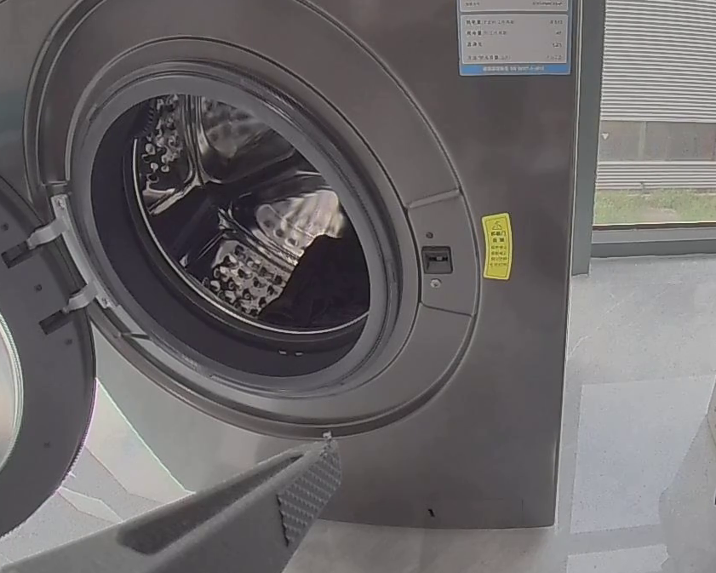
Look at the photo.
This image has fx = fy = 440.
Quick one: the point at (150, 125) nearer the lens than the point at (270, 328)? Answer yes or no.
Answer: yes
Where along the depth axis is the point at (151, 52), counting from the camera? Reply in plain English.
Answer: The point at (151, 52) lies at roughly 30.9cm from the camera.
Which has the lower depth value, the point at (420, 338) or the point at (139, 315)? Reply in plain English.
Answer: Between the point at (139, 315) and the point at (420, 338), the nearer to the camera turns out to be the point at (420, 338).
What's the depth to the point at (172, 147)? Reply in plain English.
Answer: The point at (172, 147) lies at roughly 65.8cm from the camera.
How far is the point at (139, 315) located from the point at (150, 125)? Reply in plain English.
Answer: The distance of the point at (139, 315) from the point at (150, 125) is about 19.5cm.
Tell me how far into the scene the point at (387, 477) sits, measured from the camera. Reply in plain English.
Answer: The estimated depth of the point at (387, 477) from the camera is 52.8cm.
